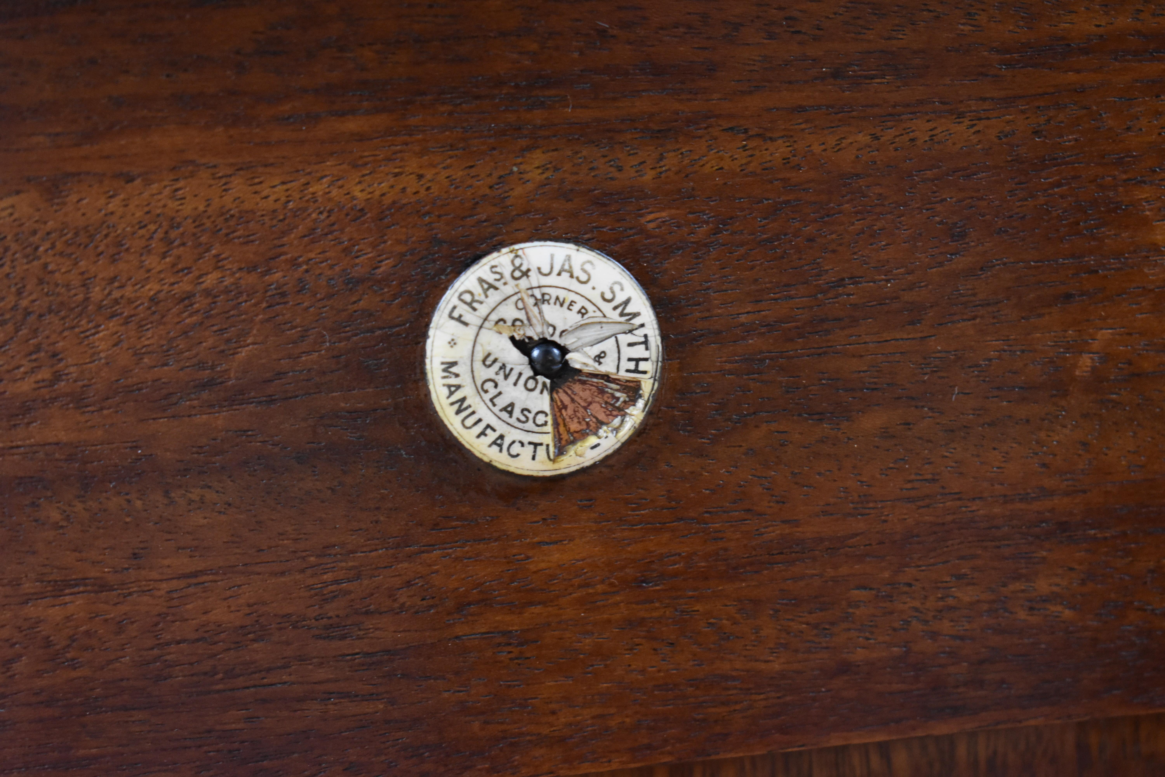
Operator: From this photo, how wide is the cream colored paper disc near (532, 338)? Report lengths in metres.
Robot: Around 0.025 metres across.
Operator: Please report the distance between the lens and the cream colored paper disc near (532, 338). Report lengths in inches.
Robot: It's 4.3 inches away.
